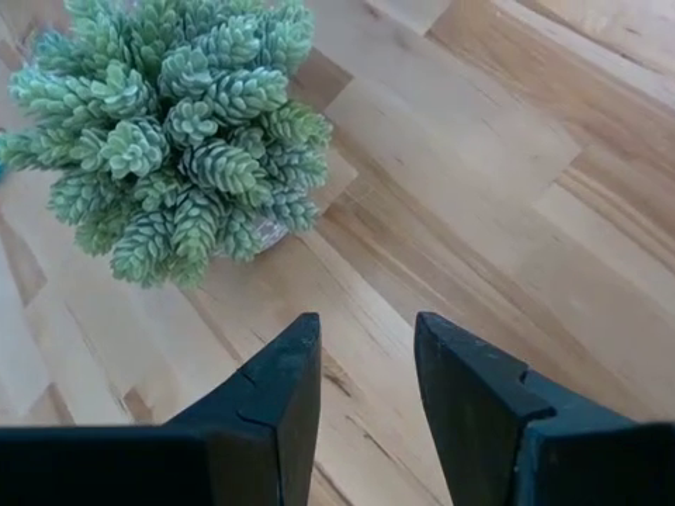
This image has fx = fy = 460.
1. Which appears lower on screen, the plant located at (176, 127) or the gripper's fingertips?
the gripper's fingertips
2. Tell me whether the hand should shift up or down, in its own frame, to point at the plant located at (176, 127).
up
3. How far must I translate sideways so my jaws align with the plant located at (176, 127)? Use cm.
left: 7.0 cm
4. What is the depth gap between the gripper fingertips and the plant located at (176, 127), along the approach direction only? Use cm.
approx. 8.5 cm
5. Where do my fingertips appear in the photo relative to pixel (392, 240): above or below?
below
